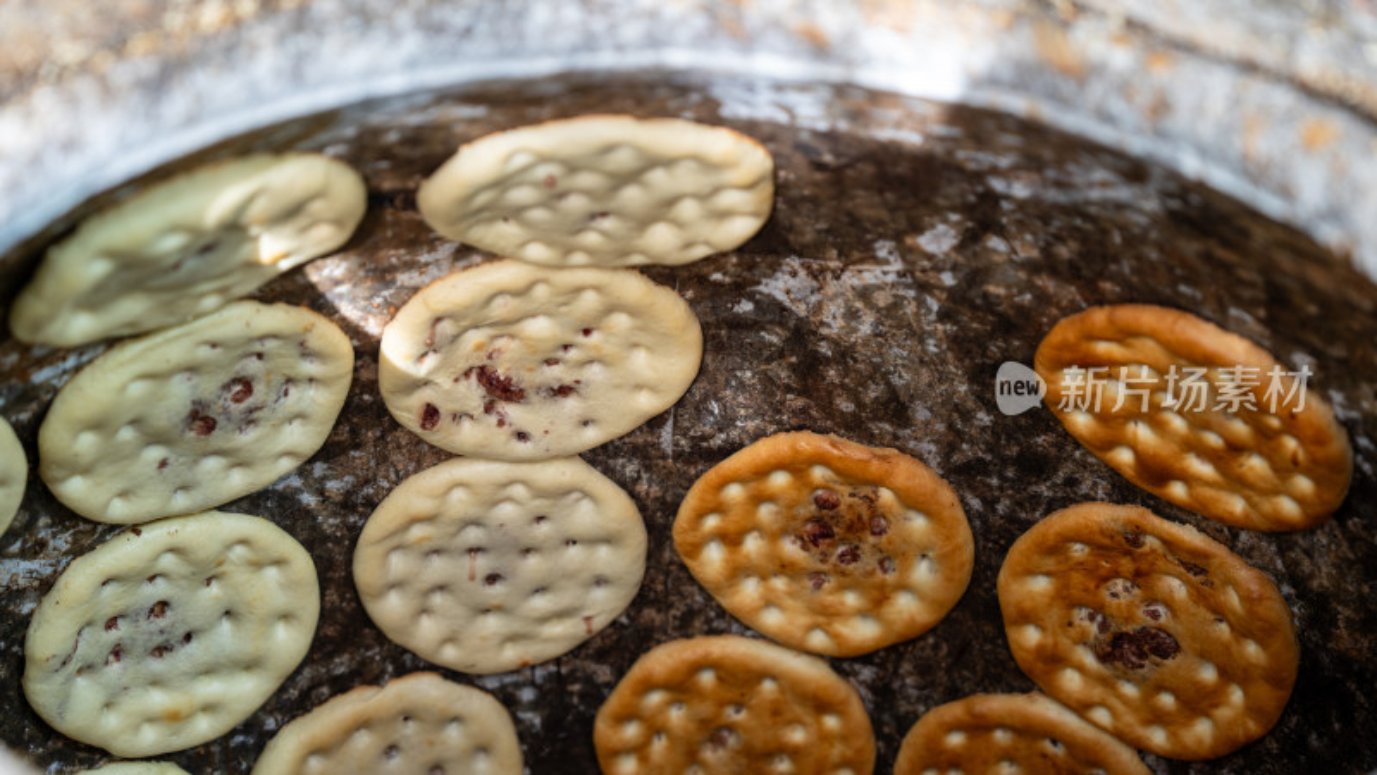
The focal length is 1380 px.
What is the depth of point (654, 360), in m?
0.395
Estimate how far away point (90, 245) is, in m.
0.435
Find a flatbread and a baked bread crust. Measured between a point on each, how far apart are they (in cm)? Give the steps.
Flatbread: pixel (603, 192), depth: about 44.4 cm
Baked bread crust: pixel (1190, 436), depth: about 38.9 cm
Gap across the image: about 18.6 cm
Depth gap = 44.4 - 38.9 = 5.5 cm
Distance = sqrt(gap across the image^2 + depth gap^2) = sqrt(18.6^2 + 5.5^2) = 19.4 cm
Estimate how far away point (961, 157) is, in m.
0.471
